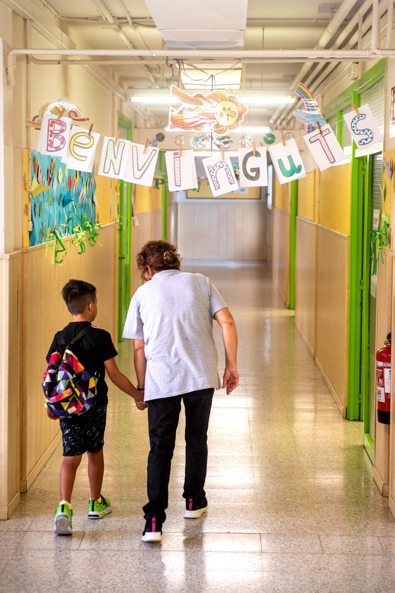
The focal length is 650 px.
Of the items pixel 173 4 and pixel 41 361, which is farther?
pixel 41 361

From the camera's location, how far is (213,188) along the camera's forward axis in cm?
404

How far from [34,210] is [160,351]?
1.38 m

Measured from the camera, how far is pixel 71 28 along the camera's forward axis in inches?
217

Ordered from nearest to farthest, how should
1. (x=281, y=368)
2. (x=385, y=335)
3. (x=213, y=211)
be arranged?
(x=385, y=335) → (x=281, y=368) → (x=213, y=211)

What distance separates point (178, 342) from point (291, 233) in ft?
25.1

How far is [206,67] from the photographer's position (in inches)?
211

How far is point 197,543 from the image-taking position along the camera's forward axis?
3.26m

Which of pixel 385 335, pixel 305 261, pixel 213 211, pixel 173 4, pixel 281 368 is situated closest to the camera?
pixel 173 4

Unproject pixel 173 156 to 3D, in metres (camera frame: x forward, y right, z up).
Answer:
(4.00, -0.14, 0.86)

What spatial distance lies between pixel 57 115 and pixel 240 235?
14535 mm

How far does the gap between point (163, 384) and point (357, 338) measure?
2470 millimetres

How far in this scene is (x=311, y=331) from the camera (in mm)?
7586

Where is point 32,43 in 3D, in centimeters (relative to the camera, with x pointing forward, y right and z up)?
(397, -101, 155)

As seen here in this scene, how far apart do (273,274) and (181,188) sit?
421 inches

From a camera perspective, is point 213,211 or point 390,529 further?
point 213,211

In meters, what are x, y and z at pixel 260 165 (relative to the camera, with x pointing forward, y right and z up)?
(3.96, 0.39, 0.80)

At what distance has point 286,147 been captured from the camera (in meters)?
3.93

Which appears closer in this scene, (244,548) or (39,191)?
(244,548)

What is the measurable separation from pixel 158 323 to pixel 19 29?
74.6 inches

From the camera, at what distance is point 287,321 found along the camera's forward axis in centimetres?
952

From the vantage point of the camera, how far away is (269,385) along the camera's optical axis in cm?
623

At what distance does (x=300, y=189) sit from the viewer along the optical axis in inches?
374
